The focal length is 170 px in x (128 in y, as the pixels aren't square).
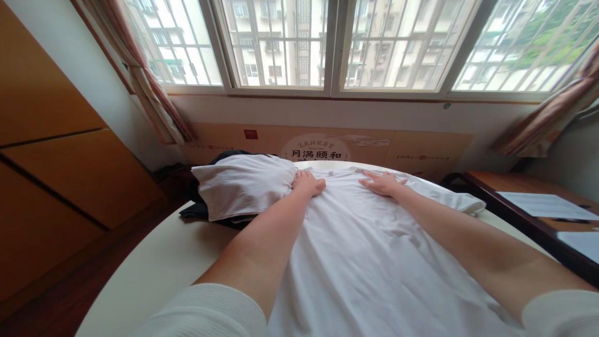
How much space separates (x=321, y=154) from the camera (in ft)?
4.62

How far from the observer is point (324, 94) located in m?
1.12

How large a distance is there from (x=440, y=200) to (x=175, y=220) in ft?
2.17

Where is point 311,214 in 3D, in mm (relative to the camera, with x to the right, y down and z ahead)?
(30, 148, 401)

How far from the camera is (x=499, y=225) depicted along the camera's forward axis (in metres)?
0.33

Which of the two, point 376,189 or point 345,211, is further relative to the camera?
point 376,189

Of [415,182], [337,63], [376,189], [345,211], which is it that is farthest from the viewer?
[337,63]

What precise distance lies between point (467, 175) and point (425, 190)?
109.8cm

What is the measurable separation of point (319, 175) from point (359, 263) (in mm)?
357

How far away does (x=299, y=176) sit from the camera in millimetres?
552

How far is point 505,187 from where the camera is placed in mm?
861

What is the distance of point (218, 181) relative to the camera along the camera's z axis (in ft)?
1.19

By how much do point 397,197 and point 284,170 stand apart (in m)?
0.30

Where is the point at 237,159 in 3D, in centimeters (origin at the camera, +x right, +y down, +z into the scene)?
(-15.0, -3.0, 42.1)

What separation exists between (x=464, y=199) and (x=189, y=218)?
0.69 metres

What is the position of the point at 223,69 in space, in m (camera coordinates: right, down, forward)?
(-0.501, -0.883, 1.143)

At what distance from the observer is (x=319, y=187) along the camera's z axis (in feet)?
1.54

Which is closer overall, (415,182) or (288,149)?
(415,182)

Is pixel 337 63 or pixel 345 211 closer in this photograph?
pixel 345 211

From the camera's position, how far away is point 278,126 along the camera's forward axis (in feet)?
4.28

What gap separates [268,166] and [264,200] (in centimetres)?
12.5

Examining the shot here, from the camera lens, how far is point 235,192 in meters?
0.35

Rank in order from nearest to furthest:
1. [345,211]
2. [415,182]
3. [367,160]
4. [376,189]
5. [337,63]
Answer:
[345,211]
[376,189]
[415,182]
[337,63]
[367,160]
